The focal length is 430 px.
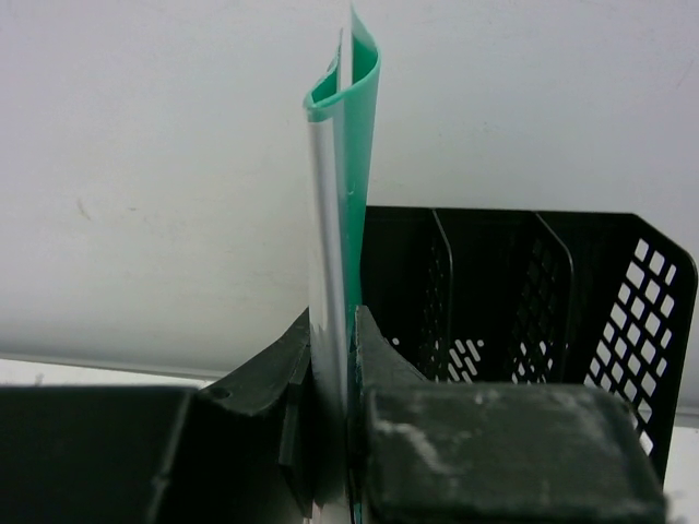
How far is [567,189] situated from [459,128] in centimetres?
13.1

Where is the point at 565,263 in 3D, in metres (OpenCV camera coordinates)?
(0.144, -0.003, 0.288)

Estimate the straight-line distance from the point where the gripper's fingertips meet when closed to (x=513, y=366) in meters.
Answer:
0.29

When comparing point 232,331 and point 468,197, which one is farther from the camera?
point 232,331

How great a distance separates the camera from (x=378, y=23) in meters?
0.38

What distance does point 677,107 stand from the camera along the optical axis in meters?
0.40

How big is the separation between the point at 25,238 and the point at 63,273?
2.34 inches

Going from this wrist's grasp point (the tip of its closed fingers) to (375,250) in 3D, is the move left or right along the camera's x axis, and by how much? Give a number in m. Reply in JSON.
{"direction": "right", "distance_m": 0.025}

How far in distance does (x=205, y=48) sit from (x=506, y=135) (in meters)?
0.30

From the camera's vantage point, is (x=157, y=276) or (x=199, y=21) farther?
(x=157, y=276)

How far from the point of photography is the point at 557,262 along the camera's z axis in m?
0.30

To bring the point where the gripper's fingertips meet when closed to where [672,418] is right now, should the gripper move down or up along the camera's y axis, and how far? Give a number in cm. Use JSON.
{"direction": "down", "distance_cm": 9.2}

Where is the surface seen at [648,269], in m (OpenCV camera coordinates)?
(0.228, 0.001, 0.325)

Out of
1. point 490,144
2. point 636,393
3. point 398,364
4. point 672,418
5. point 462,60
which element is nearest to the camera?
point 398,364

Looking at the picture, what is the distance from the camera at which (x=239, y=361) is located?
0.59 meters

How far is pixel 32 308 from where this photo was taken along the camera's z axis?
0.58 metres

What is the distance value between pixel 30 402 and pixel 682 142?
0.53 m

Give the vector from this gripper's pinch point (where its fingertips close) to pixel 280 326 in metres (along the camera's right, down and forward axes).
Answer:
(-0.088, 0.060, 0.405)

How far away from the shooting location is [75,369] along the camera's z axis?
551 mm

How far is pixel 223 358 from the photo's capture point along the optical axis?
58.8cm

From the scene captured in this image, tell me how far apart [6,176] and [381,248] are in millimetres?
458

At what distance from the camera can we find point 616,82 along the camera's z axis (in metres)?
0.39

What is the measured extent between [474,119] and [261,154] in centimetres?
21.9

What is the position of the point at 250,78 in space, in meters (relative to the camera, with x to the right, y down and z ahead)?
(-0.099, -0.186, 0.415)

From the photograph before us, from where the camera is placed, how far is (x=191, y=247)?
0.51 metres

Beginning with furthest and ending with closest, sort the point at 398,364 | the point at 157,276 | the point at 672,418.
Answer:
the point at 157,276 > the point at 672,418 > the point at 398,364

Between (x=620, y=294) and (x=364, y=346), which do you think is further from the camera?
(x=620, y=294)
